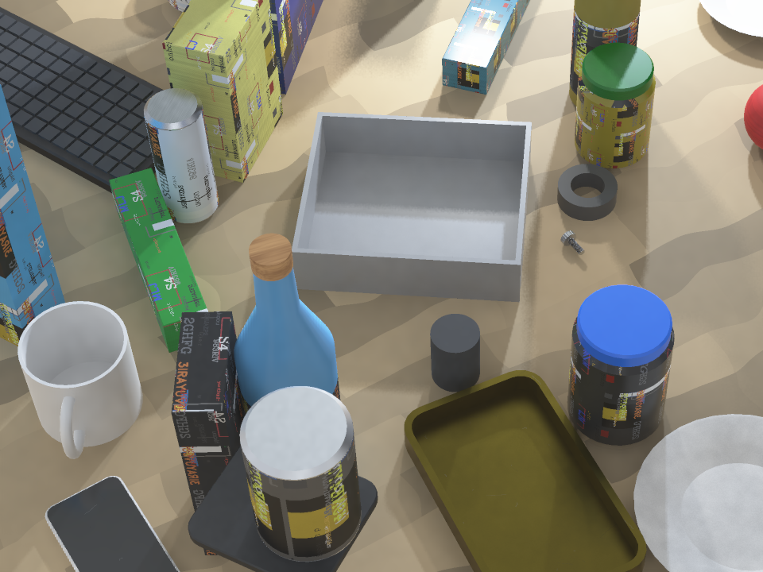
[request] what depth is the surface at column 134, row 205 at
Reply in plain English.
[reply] The depth is 1.58 meters.
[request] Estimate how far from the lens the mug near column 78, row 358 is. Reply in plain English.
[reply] 1.50 meters or so.
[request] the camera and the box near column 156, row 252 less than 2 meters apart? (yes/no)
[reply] yes
